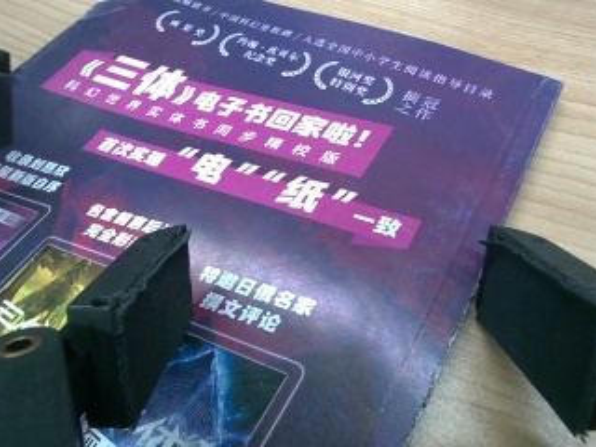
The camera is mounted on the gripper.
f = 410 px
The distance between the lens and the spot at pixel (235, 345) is four inches.
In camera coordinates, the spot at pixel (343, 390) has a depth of four inches.
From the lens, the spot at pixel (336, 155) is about five inches away.
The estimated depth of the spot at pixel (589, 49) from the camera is six inches.
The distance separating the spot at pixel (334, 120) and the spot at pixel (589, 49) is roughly four inches.
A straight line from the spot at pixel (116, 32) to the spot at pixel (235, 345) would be six inches long.
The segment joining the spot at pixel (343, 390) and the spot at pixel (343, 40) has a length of five inches.
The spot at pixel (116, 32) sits seven inches from the camera.
